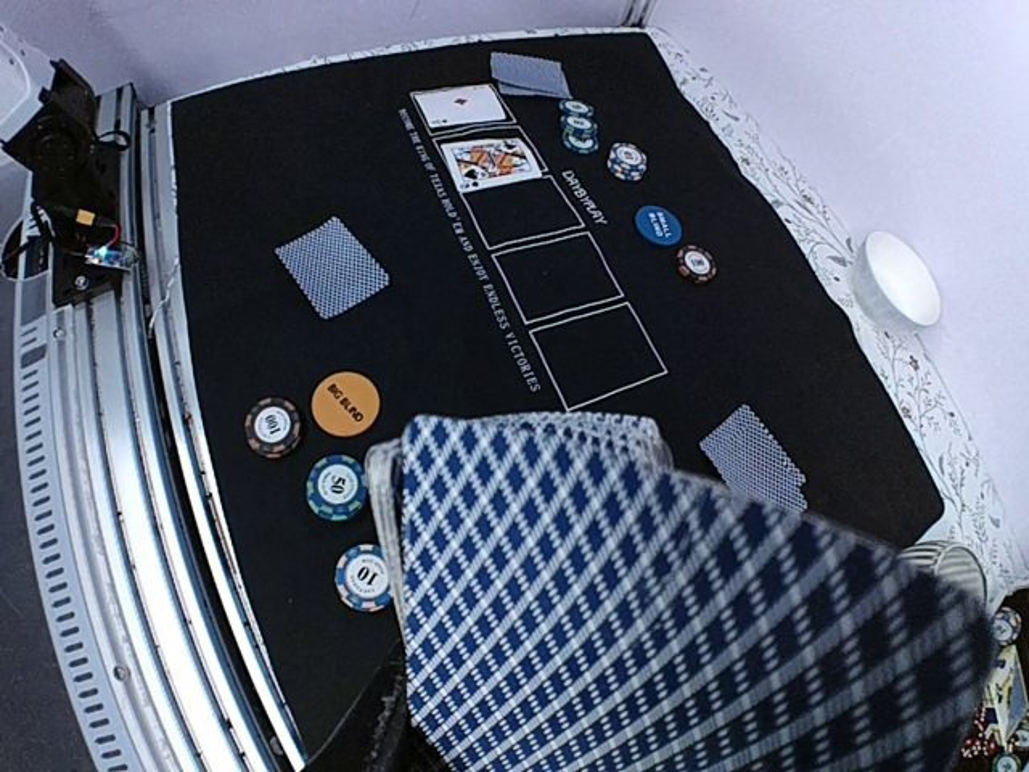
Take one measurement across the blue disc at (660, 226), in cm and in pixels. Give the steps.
True size ~ 4.8 cm
Edge pixels: (636, 214), (681, 237)
Size in pixels = sqrt((681 - 636)**2 + (237 - 214)**2) = 51 px
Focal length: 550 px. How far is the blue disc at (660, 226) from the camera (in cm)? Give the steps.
Depth = focal length * true size / size in pixels = 550 * 4.8 / 51 = 51.8 cm
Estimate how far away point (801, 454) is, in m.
0.43
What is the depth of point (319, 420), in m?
0.36
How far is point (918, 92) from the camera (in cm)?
41.8
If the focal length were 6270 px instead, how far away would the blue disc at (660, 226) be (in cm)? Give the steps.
Depth = focal length * true size / size in pixels = 6270 * 4.8 / 51 = 590.1 cm
